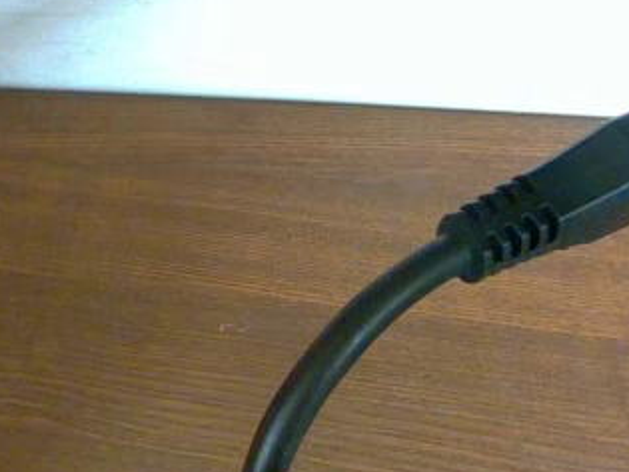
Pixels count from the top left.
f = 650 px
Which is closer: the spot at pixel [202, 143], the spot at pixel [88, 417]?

The spot at pixel [88, 417].

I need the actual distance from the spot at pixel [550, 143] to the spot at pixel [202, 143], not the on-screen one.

About 241 mm.

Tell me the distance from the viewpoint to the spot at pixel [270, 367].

About 411 mm.

